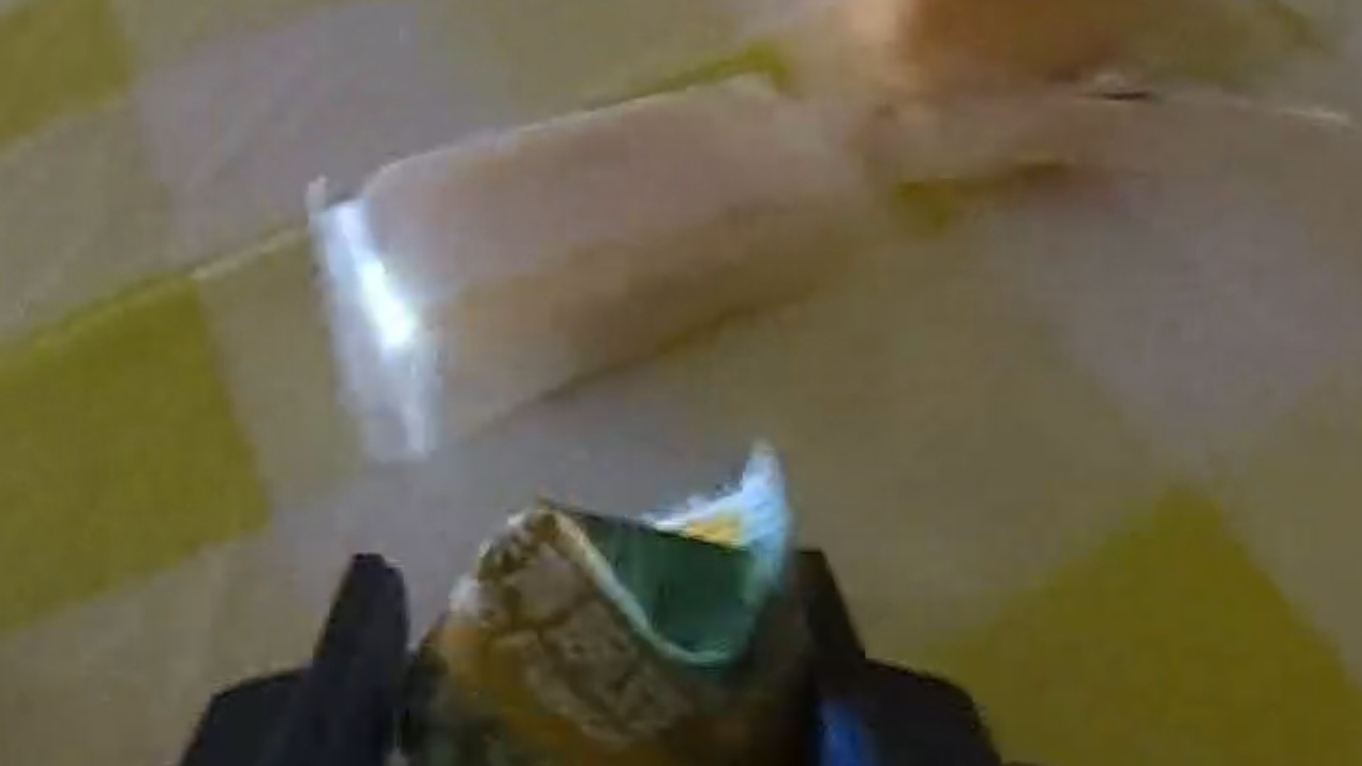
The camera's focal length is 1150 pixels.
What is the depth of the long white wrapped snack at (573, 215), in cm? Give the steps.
True size ≈ 3.7 cm
Edge pixels: (535, 126), (635, 358)
Size in the image = √((635 - 535)² + (358 - 126)²) = 253 px
Depth = focal length · true size / size in the image = 1150 · 3.7 / 253 = 16.8 cm
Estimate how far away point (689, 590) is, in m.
0.11
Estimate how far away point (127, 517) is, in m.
0.15
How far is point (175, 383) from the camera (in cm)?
16.7
